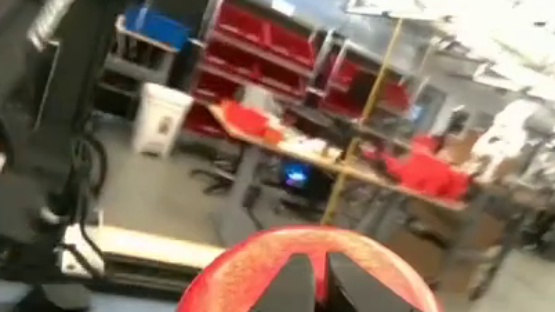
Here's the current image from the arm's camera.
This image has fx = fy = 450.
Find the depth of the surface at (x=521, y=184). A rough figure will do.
3.4 m.
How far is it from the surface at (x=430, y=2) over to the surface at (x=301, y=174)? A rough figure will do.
2.1 m.
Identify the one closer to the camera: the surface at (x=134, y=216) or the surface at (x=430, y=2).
The surface at (x=134, y=216).
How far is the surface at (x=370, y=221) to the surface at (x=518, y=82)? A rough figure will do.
2.4 m.
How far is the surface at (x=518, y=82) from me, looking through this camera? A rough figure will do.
4.5 m.
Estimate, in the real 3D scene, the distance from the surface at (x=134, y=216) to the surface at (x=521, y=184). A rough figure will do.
2.8 m.
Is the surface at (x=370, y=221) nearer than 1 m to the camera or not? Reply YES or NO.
NO.
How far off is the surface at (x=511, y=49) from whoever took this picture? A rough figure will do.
4.5 m.
